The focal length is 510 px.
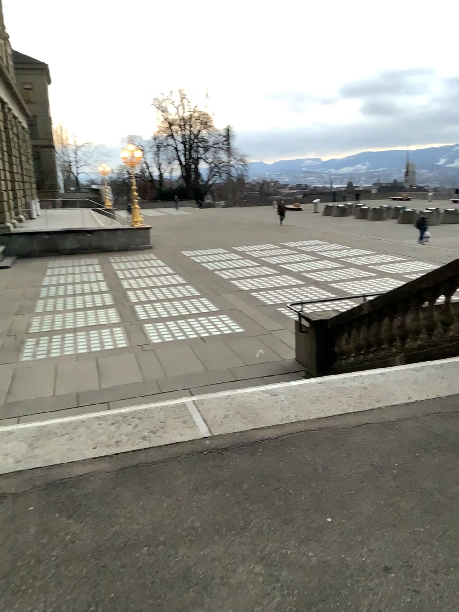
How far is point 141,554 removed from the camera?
2.13m

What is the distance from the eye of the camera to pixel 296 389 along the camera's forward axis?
3779 millimetres

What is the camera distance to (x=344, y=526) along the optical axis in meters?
2.29

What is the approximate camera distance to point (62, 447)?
120 inches

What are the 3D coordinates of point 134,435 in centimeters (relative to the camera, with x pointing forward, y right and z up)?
(317, -59, -85)

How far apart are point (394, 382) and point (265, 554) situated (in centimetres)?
209

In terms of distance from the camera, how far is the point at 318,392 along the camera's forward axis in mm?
3729

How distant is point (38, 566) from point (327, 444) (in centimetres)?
164

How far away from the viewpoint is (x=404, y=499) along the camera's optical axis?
245 centimetres

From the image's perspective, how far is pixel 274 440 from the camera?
9.99 feet

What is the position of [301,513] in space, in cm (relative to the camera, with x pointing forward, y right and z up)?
(237, 34, -100)

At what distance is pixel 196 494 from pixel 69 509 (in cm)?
62

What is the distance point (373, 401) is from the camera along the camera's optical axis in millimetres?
3525

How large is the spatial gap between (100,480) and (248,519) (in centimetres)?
85

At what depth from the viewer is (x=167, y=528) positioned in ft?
7.53

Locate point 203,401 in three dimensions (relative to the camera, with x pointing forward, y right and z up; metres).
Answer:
(3.67, -0.18, -0.74)
